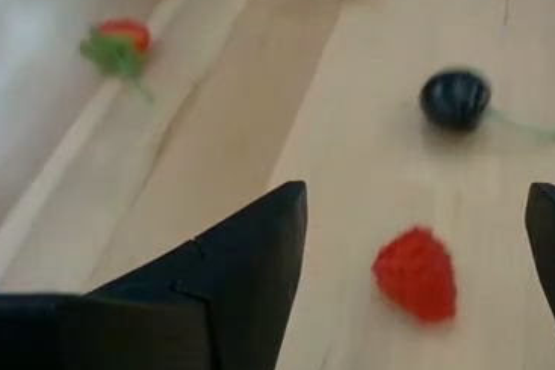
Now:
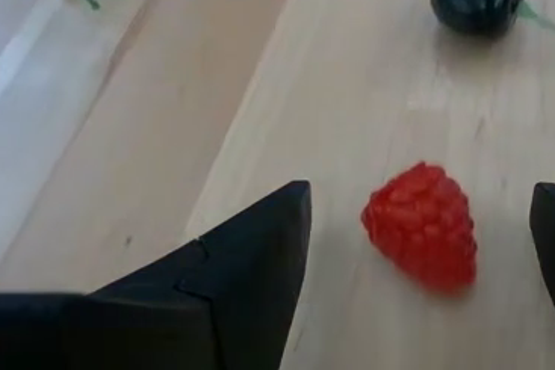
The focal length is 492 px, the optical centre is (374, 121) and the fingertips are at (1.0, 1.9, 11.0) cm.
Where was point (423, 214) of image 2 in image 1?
[418, 263]
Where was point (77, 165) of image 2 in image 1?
[135, 229]
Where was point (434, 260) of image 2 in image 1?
[428, 299]
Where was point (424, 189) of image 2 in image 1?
[419, 245]
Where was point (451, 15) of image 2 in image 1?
[435, 114]
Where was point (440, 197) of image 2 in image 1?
[431, 250]
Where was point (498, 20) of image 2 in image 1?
[469, 118]
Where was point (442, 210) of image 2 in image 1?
[432, 260]
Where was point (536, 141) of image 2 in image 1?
[499, 210]
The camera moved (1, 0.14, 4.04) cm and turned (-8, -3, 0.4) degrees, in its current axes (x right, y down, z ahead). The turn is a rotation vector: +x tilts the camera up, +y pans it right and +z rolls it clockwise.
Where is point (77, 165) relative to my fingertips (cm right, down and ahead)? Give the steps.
Match in image 1: (135, 229)
Lens distortion: small
Corrected for the turn = (135, 229) rotated by (8, 3, -0.4) degrees = (171, 159)
Disparity in x = 171 - 77 = 94 px
Pixels from centre = 171 - 374 = -203 px
Depth = (focal length · move right - pixels from centre · move ahead) / disparity = (492 · 1 - (-203) · 4.04) / 94 = (492 - (-820.12)) / 94 = 1312.12 / 94 = 14.0 cm
Right of the camera = (x - centre x) · depth / focal length = (77 - 374) · 14.0 / 492 = -8.5 cm
Down from the camera = (y - centre y) · depth / focal length = (165 - 121) · 14.0 / 492 = 1.3 cm
Offset = (right, down, depth) - fingertips = (-8.5, 1.3, 14.0) - (1.0, 1.9, 11.0) = (-9.5, -0.6, 3.0) cm
Between the fingers? no
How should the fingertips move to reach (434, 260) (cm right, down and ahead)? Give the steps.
Match in image 1: (428, 299)
Lens distortion: small
Corrected for the turn = (428, 299) rotated by (8, 3, -0.4) degrees = (453, 225)
Disparity in y = 225 - 260 = -35 px
Pixels from centre = 225 - 121 = 104 px
Depth = (focal length · move down - pixels from centre · move ahead) / disparity = (492 · 0.14 - 104 · 4.04) / (-35) = (68.88 - 420.16) / (-35) = -351.28 / (-35) = 10.0 cm
Right of the camera = (x - centre x) · depth / focal length = (434 - 374) · 10.0 / 492 = 1.2 cm
Down from the camera = (y - centre y) · depth / focal length = (260 - 121) · 10.0 / 492 = 2.8 cm
Offset = (right, down, depth) - fingertips = (1.2, 2.8, 10.0) - (1.0, 1.9, 11.0) = (0.2, 0.9, -1.0) cm
Between the fingers? yes
